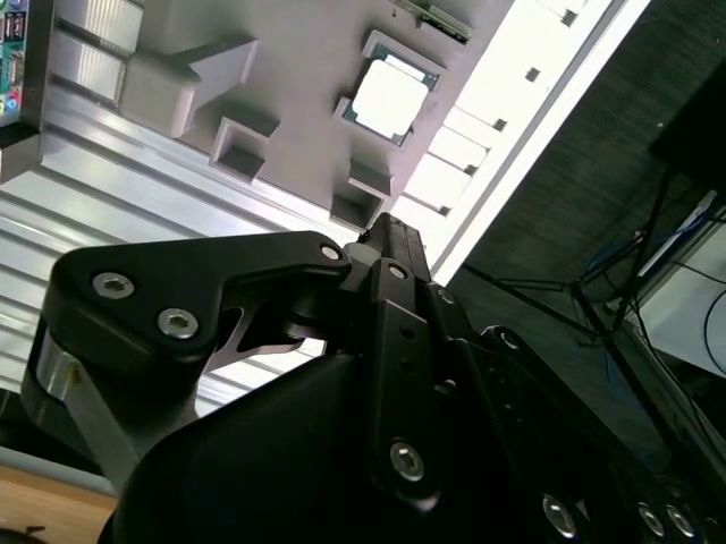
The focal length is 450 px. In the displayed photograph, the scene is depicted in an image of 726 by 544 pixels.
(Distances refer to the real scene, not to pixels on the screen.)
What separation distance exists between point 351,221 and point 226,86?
12.3 centimetres

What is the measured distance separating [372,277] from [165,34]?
0.28 metres

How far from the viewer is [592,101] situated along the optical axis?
1.09 m

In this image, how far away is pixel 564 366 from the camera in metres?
1.53

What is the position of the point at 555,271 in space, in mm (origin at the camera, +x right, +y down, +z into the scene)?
(585, 8, 1353)

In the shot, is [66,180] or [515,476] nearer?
[515,476]

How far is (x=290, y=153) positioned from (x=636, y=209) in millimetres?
1214

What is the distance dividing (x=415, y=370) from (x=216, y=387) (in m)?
0.45

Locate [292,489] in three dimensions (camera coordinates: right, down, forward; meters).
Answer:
(-0.010, 0.030, 0.062)

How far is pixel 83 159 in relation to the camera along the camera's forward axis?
0.36 metres

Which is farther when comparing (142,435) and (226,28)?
(226,28)

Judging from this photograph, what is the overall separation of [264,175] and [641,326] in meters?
1.03

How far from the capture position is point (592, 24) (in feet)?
0.97

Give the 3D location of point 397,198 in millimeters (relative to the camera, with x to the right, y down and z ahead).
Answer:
(29, -56, 363)

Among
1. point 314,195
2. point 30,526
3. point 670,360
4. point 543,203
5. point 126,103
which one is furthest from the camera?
point 670,360

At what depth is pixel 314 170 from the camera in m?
0.35

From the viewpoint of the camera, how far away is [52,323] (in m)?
0.07

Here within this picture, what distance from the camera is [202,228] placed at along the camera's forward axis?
15.27 inches

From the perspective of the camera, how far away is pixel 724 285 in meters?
1.20

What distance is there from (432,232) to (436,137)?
0.08m

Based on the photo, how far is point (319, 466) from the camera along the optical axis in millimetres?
66

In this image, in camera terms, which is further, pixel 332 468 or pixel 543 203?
pixel 543 203

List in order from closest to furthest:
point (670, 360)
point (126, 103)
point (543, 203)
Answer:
point (126, 103), point (543, 203), point (670, 360)
